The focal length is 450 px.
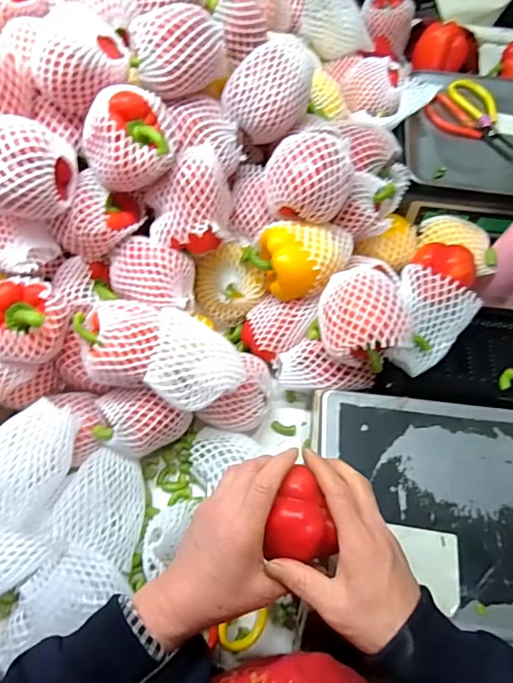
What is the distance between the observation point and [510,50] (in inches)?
33.29

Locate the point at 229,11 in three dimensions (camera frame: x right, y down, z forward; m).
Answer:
(-0.034, -0.417, 0.562)

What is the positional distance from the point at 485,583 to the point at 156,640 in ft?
1.064

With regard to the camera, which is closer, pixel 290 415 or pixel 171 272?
pixel 171 272

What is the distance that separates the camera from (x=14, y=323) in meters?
0.461

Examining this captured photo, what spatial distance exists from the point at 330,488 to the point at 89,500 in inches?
10.66

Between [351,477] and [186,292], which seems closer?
[351,477]

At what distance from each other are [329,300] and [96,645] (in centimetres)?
40.1

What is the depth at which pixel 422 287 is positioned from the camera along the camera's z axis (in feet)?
1.870

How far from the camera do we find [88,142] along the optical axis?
48.2 cm

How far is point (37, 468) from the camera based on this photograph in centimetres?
42.6

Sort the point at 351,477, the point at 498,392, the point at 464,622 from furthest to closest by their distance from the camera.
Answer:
the point at 498,392, the point at 464,622, the point at 351,477

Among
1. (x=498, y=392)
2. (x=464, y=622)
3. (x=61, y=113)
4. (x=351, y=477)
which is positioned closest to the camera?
(x=351, y=477)

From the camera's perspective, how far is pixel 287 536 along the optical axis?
35.2 centimetres

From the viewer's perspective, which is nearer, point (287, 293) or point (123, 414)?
point (123, 414)

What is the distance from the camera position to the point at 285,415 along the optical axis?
0.608m

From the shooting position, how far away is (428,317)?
22.79 inches

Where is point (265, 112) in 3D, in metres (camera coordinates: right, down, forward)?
(0.010, -0.271, 0.528)

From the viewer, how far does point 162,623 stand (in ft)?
1.083

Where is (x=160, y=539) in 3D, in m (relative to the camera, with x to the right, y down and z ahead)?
(-0.101, 0.206, 0.460)

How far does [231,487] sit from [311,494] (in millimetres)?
68

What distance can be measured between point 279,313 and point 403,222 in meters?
0.228

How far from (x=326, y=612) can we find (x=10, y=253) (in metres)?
0.479
